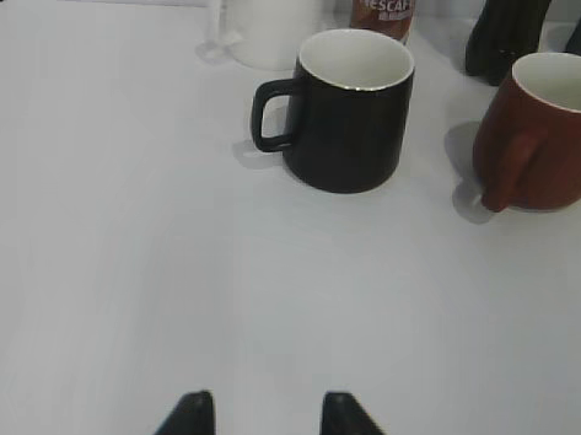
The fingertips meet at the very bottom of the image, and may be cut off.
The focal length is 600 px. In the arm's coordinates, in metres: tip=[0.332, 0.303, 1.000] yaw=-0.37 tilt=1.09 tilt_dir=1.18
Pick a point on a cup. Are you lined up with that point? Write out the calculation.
Cup: pixel (349, 146)
Spot straight below the gripper: below the picture
Offset right in the picture: about 0.068 m
Offset up in the picture: about 0.282 m
Picture right, in the arm's axes = (cos(yaw), sin(yaw)) = (cos(-0.37), sin(-0.37)) = (0.932, -0.362)
Picture up, in the arm's axes = (-sin(yaw), cos(yaw)) = (0.362, 0.932)
Move = offset right * picture right + offset up * picture up = 0.068 * (0.932, -0.362) + 0.282 * (0.362, 0.932) = (0.165, 0.238) m
Goal = tip + move = (0.332, 0.303) + (0.165, 0.238) = (0.497, 0.541) m
Distance to move = sqrt(0.165^2 + 0.238^2) = 0.290 m
Lined up (within 0.02 m)? 0.290 >= 0.02, so no
